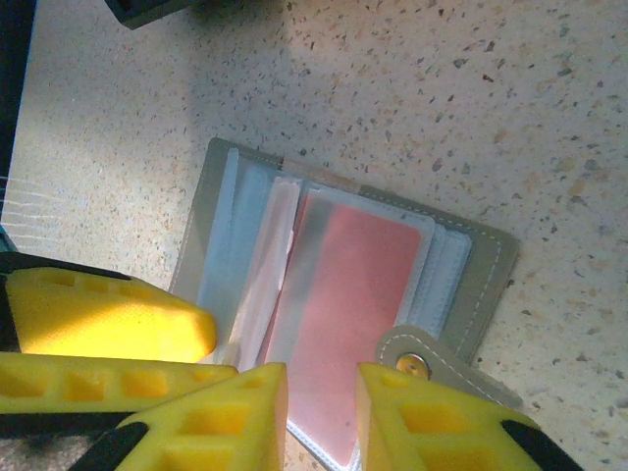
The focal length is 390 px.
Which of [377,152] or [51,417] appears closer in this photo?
[51,417]

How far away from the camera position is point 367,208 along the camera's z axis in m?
0.140

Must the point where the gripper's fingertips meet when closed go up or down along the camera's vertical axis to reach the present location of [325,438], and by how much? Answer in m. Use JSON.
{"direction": "down", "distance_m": 0.039}

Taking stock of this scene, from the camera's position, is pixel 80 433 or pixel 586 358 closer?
pixel 80 433

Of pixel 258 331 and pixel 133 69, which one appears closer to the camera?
pixel 258 331

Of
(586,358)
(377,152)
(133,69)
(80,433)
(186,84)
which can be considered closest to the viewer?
(80,433)

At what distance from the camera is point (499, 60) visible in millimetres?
117

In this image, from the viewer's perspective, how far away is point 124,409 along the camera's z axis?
7.7cm

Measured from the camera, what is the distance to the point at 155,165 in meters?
0.257

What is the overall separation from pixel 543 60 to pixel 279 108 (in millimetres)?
110

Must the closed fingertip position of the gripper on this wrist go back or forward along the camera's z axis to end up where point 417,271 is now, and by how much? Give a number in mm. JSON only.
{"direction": "forward", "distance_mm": 31}

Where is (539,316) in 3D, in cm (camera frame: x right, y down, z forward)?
(6.2, 2.1, 10.5)

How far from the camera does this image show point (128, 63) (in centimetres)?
30.1

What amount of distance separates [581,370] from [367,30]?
137 millimetres

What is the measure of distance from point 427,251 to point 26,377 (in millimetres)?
107

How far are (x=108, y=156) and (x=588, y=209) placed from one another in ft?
1.068

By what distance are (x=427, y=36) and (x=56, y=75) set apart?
0.458 metres

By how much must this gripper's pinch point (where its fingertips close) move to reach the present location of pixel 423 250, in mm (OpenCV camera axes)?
(33, -31, 31)

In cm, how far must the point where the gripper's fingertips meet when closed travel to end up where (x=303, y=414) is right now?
6.6

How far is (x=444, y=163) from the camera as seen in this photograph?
0.415ft

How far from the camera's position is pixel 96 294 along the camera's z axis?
12.0cm

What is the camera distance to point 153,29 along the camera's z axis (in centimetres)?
27.6

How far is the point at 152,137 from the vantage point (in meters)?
0.262

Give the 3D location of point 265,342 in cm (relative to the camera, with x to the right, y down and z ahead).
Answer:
(-2.2, 4.5, 16.7)

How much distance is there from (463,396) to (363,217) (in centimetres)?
8.0

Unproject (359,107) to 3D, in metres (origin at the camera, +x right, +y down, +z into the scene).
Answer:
(0.017, -0.052, 0.151)

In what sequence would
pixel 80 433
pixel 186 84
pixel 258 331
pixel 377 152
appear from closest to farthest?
pixel 80 433 < pixel 377 152 < pixel 258 331 < pixel 186 84
